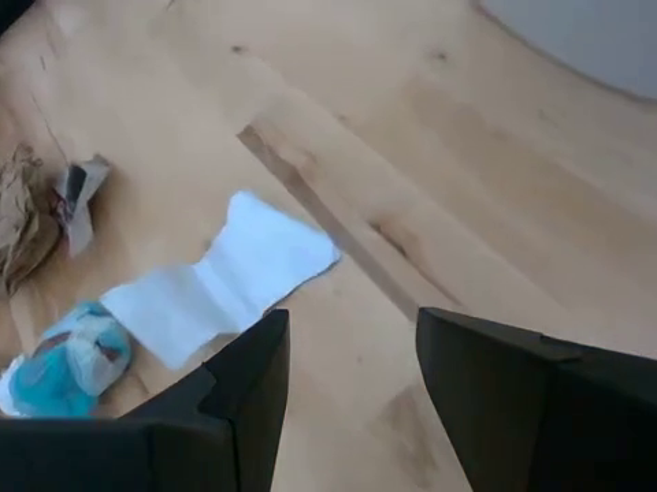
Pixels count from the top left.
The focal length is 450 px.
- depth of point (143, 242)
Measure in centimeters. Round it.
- 25cm
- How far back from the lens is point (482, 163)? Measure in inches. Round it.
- 8in
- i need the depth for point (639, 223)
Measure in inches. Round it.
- 7in
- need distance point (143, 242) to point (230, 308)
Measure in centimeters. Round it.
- 8cm
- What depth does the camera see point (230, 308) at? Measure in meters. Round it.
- 0.21m
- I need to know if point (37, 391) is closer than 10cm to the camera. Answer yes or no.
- no
